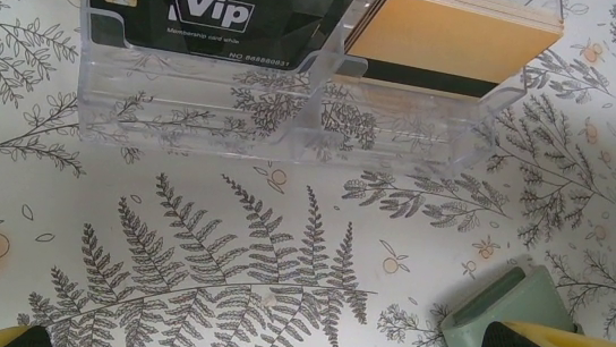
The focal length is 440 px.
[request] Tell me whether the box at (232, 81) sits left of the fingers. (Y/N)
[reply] Y
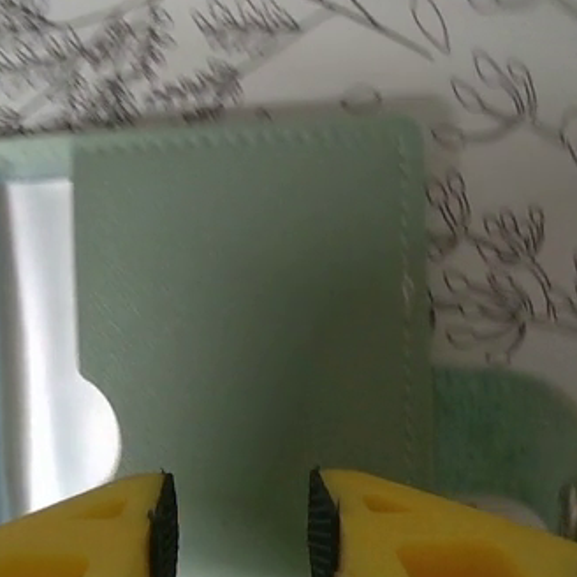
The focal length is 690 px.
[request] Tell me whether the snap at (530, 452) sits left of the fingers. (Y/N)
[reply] N
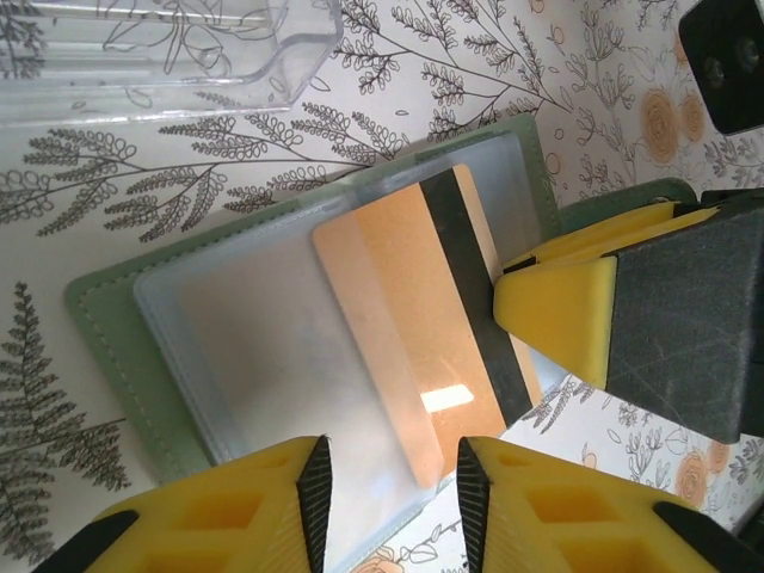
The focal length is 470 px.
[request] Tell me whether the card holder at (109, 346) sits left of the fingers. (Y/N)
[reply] Y
